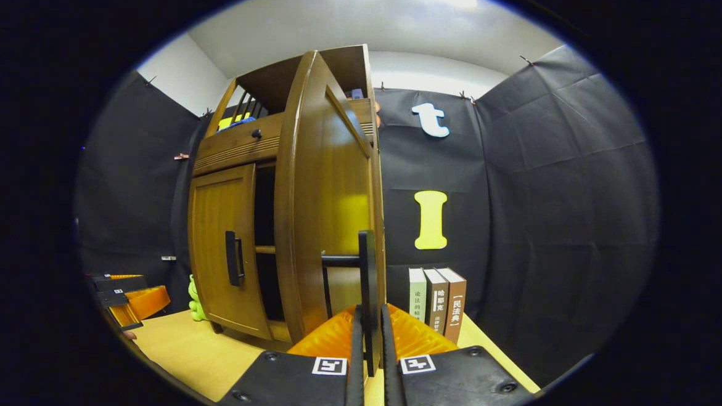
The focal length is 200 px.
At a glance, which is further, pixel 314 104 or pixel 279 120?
pixel 279 120

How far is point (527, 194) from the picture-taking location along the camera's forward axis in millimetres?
638

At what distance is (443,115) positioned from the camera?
1001 millimetres

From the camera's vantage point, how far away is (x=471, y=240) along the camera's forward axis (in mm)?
871

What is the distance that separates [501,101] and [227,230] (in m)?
1.364

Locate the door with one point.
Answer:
[322, 198]

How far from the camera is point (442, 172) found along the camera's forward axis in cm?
93.9

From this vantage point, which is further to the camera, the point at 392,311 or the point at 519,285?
the point at 519,285

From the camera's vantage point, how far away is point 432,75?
1.181m

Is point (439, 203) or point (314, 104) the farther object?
point (439, 203)

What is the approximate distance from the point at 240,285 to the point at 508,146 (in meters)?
1.235

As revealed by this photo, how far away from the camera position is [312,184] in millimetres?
148

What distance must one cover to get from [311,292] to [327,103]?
0.200m

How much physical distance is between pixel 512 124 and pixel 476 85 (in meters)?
0.819

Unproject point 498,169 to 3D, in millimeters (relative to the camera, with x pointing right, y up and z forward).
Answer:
(710, 214, 835)

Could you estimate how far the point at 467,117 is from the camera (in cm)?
100.1

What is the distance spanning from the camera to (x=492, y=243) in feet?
2.744

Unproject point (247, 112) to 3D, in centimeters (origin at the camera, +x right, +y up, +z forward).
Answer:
(-54.4, 50.3, 74.3)
